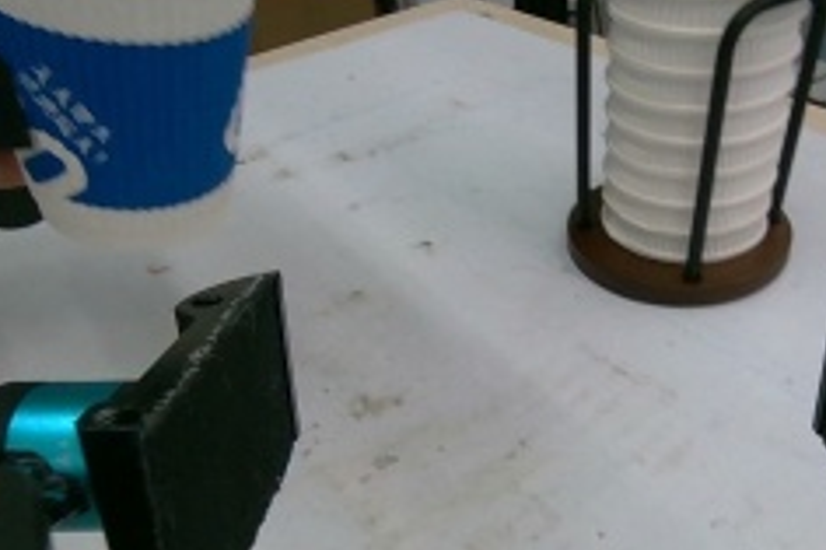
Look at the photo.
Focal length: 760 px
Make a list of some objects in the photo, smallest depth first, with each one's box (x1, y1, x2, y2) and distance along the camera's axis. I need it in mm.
white cup: [609, 4, 808, 74]; 283 mm
white cup: [606, 53, 798, 109]; 292 mm
white cup: [606, 74, 794, 144]; 314 mm
white cup: [606, 109, 791, 168]; 315 mm
white cup: [602, 147, 777, 207]; 324 mm
white cup: [602, 182, 770, 263]; 334 mm

